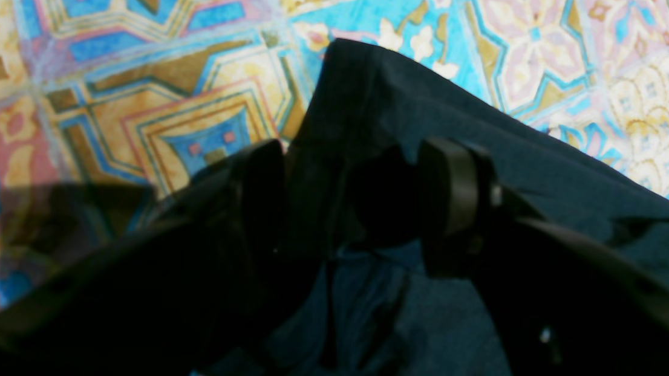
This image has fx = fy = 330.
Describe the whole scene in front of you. A dark, bluish piece of cloth lies with some folds on a surface decorated with a bright geometric and floral pattern. Two dark, blurry gripper fingers reach in from the lower left and lower right. The left side of the surface looks warmer in tone, while the upper right looks paler and bluer.
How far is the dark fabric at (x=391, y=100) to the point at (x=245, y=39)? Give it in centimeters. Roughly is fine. 6
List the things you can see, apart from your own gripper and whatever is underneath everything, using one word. Cloth
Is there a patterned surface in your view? Yes, a colourful patterned surface is visible.
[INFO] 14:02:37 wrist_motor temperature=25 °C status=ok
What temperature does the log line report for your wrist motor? 25 °C
